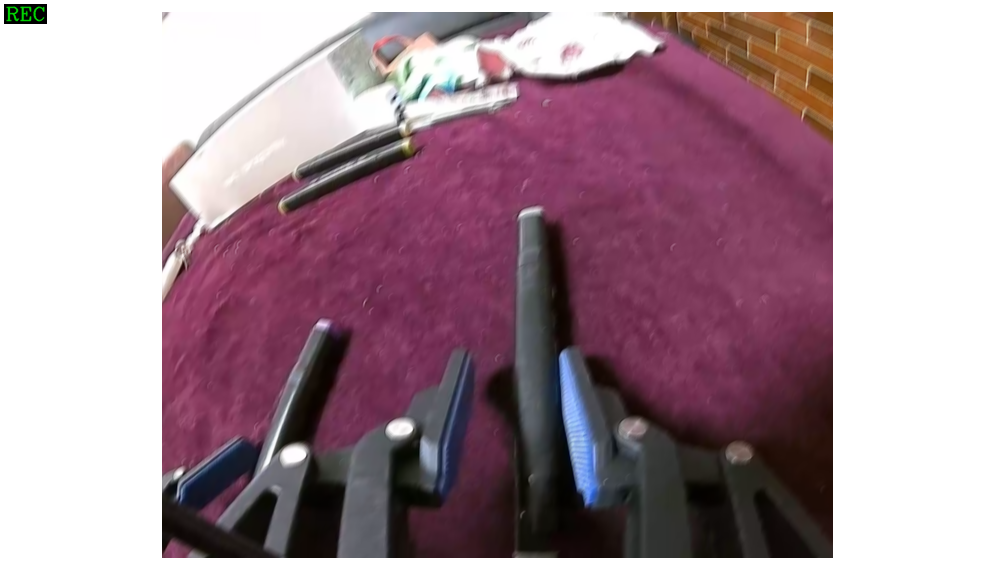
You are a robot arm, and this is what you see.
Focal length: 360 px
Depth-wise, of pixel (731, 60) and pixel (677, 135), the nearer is pixel (677, 135).
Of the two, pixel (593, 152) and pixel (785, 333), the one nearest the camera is pixel (785, 333).
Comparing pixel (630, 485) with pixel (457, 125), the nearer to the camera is pixel (630, 485).
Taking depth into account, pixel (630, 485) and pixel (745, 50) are 97.5 centimeters apart.
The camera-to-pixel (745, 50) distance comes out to 56.9 centimeters.
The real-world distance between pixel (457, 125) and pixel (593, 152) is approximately 13.2 centimeters.
